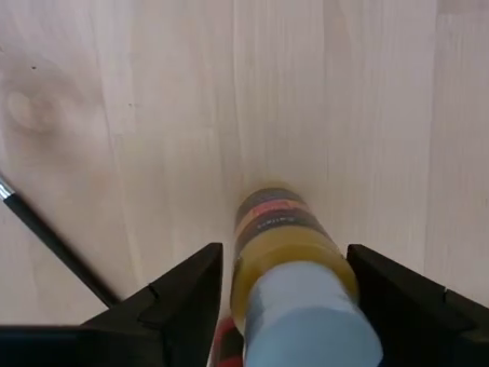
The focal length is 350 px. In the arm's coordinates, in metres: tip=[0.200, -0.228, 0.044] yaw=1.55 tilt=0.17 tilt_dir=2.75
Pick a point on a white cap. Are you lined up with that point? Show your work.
White cap: at (314, 349)
Where the gripper would land: (283, 258)
Offset right in the image: about -0.001 m
Offset up in the image: about -0.001 m
Image right, in the arm's axes = (cos(yaw), sin(yaw)) = (cos(1.55), sin(1.55)) = (0.021, 1.000)
Image up, in the arm's axes = (-sin(yaw), cos(yaw)) = (-1.000, 0.021)
Move = offset right * image right + offset up * image up = -0.001 * (0.021, 1.000) + (-0.001) * (-1.000, 0.021) = (0.001, -0.001) m
Goal = tip + move = (0.200, -0.228) + (0.001, -0.001) = (0.201, -0.229) m
Distance to move = sqrt(0.001^2 + (-0.001)^2) = 0.001 m
Lined up (within 0.02 m)? 0.001 < 0.02, so yes
